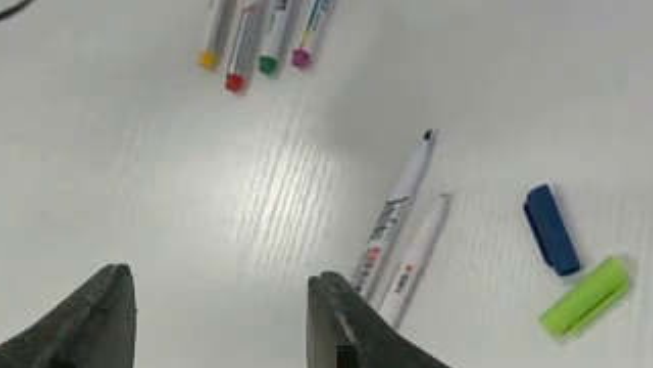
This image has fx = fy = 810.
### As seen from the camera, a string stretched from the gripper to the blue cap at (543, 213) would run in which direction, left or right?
Right

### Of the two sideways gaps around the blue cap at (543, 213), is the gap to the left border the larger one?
Yes

